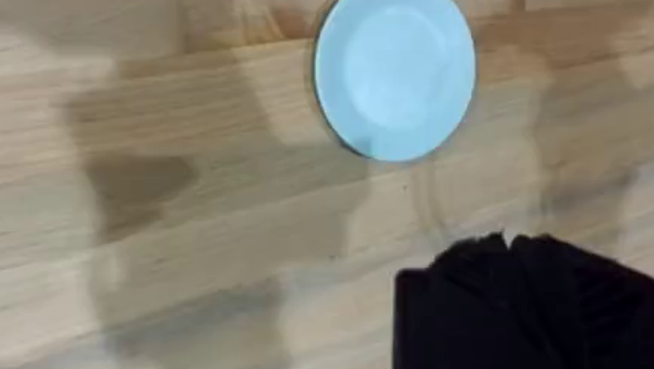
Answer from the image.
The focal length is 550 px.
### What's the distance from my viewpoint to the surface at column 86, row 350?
approximately 31.3 centimetres

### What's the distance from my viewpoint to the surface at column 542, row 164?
approximately 41.9 centimetres

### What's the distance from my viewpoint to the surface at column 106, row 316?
approximately 31.4 centimetres

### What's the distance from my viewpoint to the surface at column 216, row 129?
approximately 31.8 centimetres

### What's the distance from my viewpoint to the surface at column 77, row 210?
approximately 29.8 centimetres

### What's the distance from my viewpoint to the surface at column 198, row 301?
approximately 33.2 centimetres

